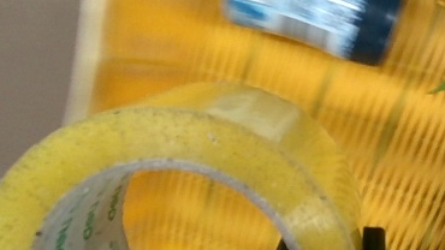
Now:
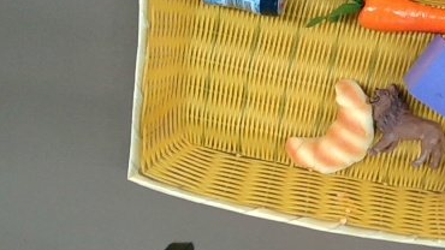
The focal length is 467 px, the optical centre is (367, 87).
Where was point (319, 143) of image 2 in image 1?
out of view
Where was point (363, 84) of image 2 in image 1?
out of view
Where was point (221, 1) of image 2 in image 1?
[267, 23]
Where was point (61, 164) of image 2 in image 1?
out of view
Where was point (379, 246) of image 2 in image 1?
out of view
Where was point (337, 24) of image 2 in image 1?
out of view
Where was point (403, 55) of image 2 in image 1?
out of view
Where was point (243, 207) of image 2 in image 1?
out of view
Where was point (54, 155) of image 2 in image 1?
out of view
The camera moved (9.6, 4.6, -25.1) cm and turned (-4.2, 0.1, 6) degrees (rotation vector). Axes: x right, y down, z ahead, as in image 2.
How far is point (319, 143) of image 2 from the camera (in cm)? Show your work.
In image 1: out of view, so can't triangulate
Depth ≈ 51.9 cm
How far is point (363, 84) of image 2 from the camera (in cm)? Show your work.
In image 1: out of view, so can't triangulate
Depth ≈ 52.8 cm
